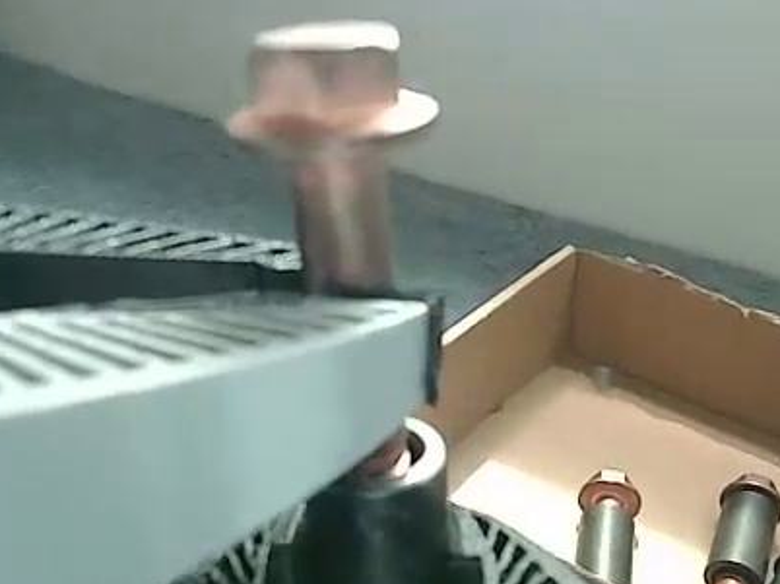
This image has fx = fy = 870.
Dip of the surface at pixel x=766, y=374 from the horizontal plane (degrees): 87
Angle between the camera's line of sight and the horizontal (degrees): 30
